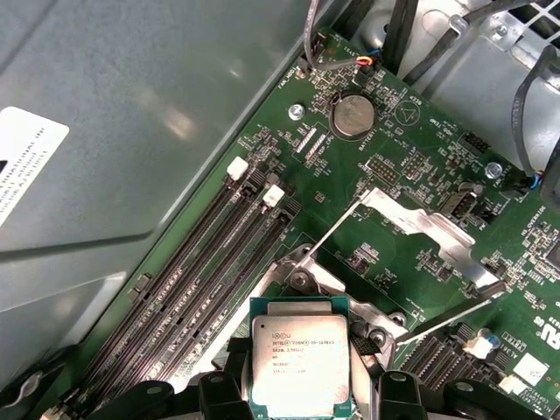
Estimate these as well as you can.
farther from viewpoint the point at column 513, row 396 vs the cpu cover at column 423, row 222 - the point at column 513, row 396
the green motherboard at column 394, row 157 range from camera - 17.0 cm
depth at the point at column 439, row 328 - 16.2 cm
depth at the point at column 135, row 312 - 17.3 cm
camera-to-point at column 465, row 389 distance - 10.0 cm
